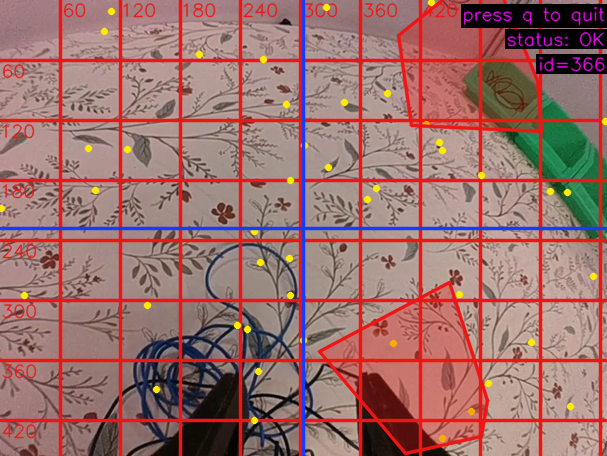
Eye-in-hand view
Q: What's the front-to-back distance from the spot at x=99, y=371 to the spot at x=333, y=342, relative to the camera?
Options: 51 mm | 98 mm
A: 51 mm
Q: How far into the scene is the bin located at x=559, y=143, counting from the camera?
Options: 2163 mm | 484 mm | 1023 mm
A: 484 mm
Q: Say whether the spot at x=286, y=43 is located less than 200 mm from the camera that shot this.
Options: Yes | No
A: No
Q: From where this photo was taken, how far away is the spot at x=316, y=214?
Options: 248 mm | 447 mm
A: 248 mm
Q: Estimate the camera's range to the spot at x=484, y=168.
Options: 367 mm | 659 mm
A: 367 mm
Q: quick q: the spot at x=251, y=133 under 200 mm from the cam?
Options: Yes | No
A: No
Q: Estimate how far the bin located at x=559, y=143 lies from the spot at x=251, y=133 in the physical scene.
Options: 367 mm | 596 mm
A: 596 mm
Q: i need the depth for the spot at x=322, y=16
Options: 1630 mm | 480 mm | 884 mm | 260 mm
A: 480 mm
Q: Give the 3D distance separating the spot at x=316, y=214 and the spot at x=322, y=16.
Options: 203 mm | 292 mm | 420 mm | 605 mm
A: 420 mm
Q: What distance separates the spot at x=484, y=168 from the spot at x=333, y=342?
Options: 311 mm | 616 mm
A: 311 mm
